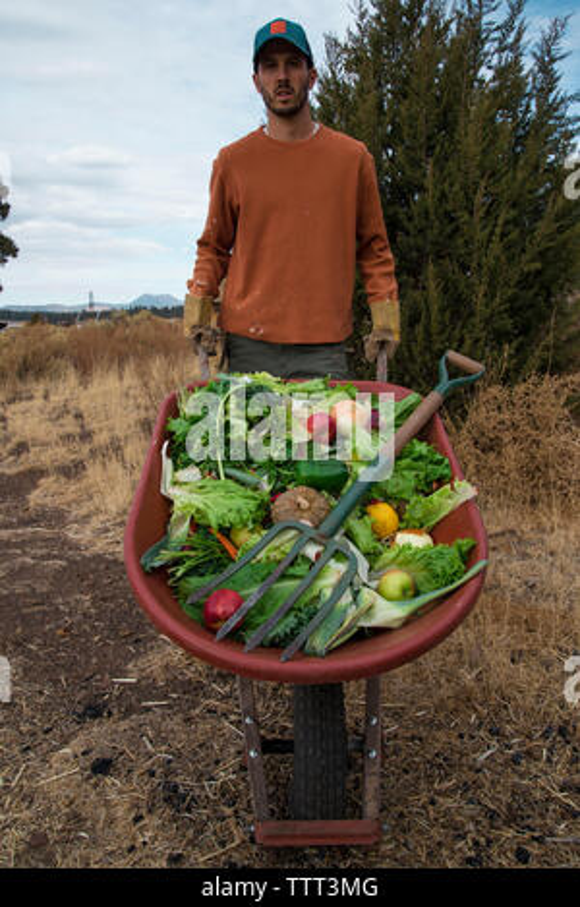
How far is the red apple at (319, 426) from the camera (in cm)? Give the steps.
Endpoints: (329, 414), (329, 444)
Physical size ≈ 8.8 cm
Size in pixels = 444 - 414 = 30 px
Focal length ≈ 680 px
Distance from the camera = focal length * physical size / size in pixels = 680 * 8.8 / 30 = 199.5 cm
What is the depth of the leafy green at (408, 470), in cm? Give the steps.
Endpoints: (433, 446), (387, 500)
Physical size ≈ 20.8 cm
Size in pixels = sqrt((433 - 387)^2 + (500 - 446)^2) = 71 px
Distance from the camera = focal length * physical size / size in pixels = 680 * 20.8 / 71 = 199.2 cm
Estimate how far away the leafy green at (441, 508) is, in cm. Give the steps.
Endpoints: (404, 528), (466, 481)
Physical size ≈ 21.5 cm
Size in pixels = sqrt((466 - 404)^2 + (528 - 481)^2) = 78 px
Distance from the camera = focal length * physical size / size in pixels = 680 * 21.5 / 78 = 187.4 cm
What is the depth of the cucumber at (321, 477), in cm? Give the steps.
Endpoints: (294, 465), (347, 481)
Physical size ≈ 15.2 cm
Size in pixels = sqrt((347 - 294)^2 + (481 - 465)^2) = 55 px
Distance from the camera = focal length * physical size / size in pixels = 680 * 15.2 / 55 = 187.9 cm
